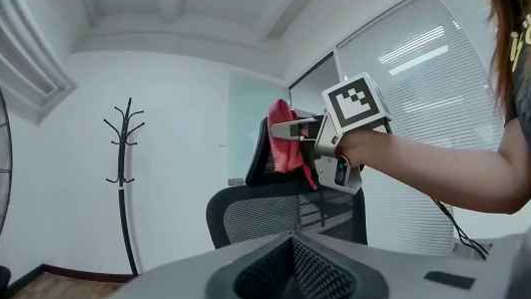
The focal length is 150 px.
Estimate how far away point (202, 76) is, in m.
1.558
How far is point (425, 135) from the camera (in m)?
0.836
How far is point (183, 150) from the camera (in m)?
1.375
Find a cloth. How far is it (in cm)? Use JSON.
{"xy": [283, 146], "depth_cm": 26.7}
